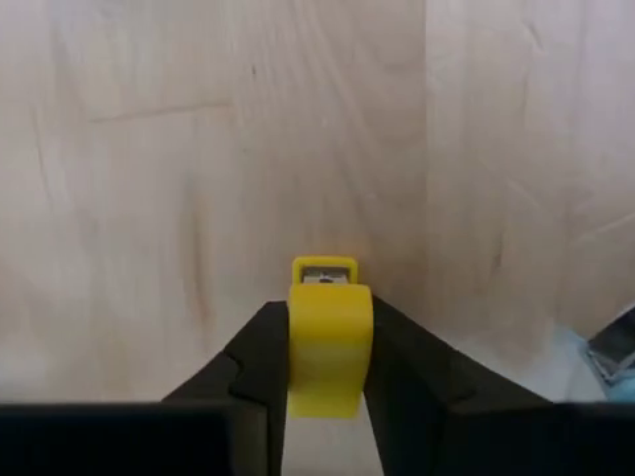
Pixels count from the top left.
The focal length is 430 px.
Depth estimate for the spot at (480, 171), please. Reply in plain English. That's 9.2 centimetres.
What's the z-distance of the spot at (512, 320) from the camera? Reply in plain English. Estimated at 9.8 centimetres.
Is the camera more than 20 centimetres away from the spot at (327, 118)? No.
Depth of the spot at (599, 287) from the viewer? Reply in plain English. About 9.1 centimetres from the camera.
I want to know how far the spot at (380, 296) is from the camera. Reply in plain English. It's about 10.6 centimetres away.
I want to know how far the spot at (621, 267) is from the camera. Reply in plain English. Depth: 8.9 centimetres.
